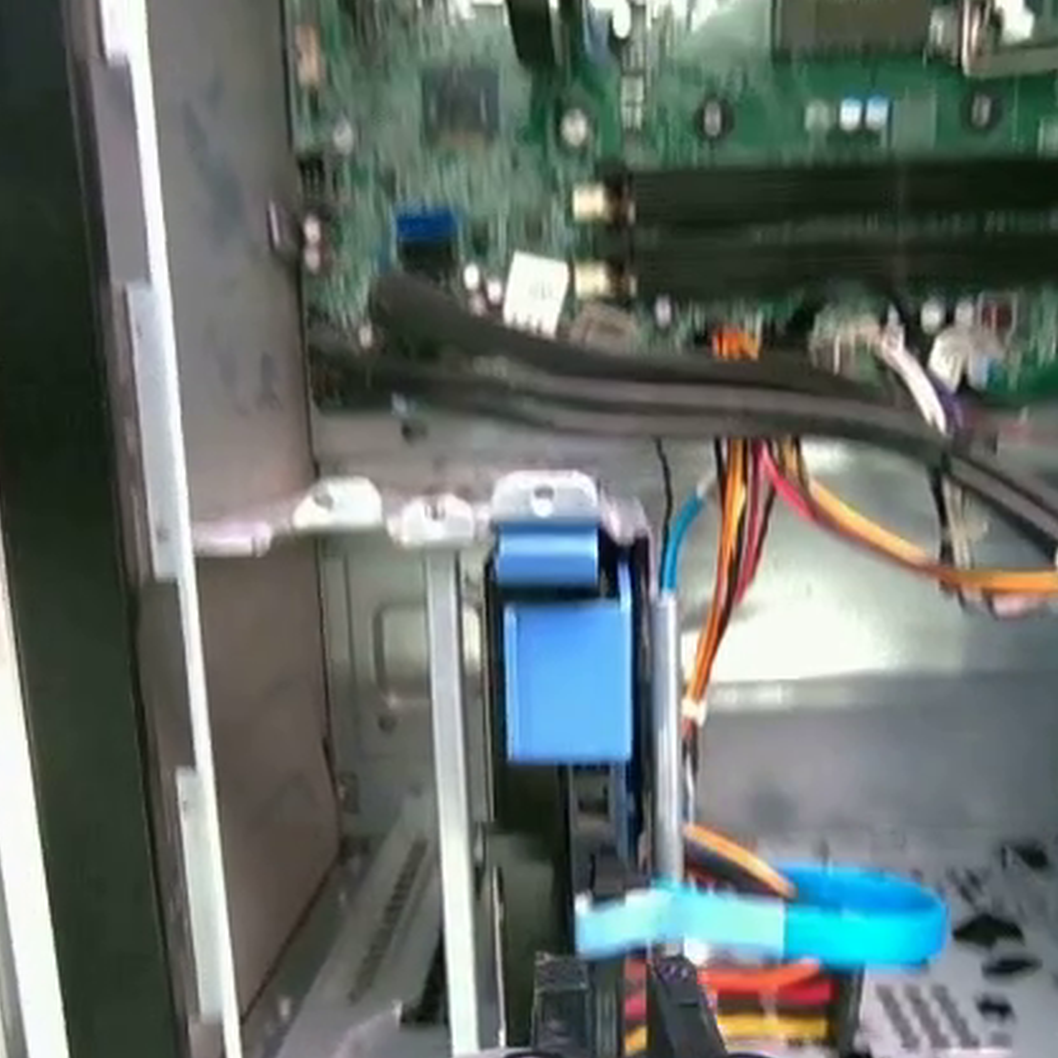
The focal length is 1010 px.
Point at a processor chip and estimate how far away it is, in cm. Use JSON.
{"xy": [827, 6], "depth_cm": 27.6}
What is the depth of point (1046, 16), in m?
0.271
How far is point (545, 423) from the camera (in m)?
0.232
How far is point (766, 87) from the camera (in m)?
0.282
